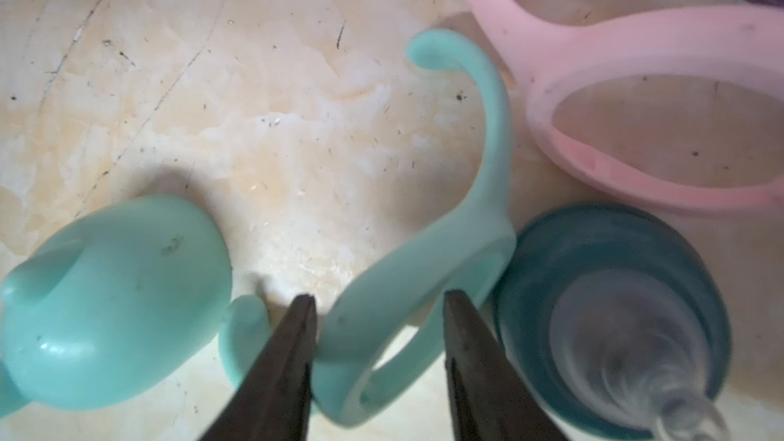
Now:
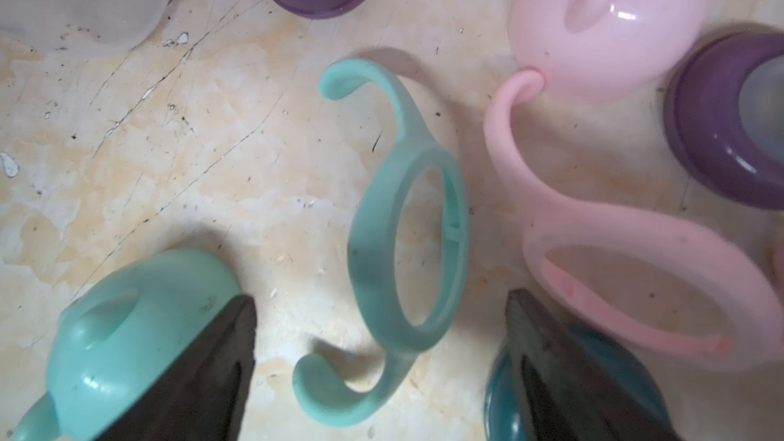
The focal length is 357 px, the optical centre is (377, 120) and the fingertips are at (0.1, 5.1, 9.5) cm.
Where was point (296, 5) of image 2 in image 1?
out of view
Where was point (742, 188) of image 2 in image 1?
out of view
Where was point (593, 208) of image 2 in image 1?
[610, 26]
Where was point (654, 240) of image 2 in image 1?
[704, 44]
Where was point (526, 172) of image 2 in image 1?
[514, 11]
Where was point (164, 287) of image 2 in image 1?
[115, 233]
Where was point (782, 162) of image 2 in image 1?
out of view
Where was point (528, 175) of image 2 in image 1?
[518, 14]
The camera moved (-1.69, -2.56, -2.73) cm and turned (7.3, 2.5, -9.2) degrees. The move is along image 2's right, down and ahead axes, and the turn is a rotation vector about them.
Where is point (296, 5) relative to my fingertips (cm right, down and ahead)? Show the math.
Match in image 1: out of view, so can't triangulate
Depth by eye ≈ 17.6 cm
Right of the camera ≈ -4.0 cm
Down from the camera ≈ -5.3 cm
Offset = (right, down, depth) − fingertips = (-4.0, -5.3, 17.6) − (0.1, 5.1, 9.5) = (-4.1, -10.4, 8.1) cm
Between the fingers? no
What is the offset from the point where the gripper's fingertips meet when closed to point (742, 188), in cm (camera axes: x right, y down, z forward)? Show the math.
Match in image 1: out of view, so can't triangulate
Depth by eye ≈ 13.6 cm
Right of the camera ≈ 14.0 cm
Down from the camera ≈ 2.4 cm
Offset = (right, down, depth) − fingertips = (14.0, 2.4, 13.6) − (0.1, 5.1, 9.5) = (13.9, -2.7, 4.1) cm
Between the fingers? no
